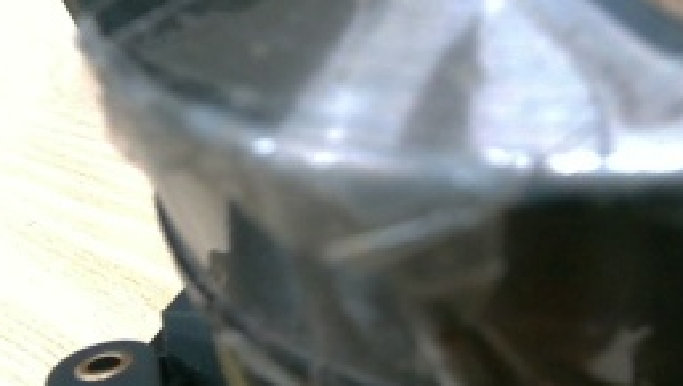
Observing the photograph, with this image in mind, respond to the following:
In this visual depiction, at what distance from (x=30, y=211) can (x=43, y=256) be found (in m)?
0.02

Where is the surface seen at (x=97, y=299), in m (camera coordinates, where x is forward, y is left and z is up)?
(0.164, 0.065, -0.029)

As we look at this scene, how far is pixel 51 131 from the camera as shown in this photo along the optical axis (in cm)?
22.4

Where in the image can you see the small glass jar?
[498, 294]

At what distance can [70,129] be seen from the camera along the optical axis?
223 mm

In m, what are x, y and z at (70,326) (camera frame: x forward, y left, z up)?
(0.159, 0.069, -0.035)

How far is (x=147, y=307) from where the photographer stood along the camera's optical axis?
0.16 metres

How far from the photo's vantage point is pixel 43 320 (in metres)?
0.16

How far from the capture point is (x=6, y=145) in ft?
0.73

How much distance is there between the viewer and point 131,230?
18.1 cm

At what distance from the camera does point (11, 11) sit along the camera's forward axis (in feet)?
0.99

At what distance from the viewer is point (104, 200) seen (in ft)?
0.63
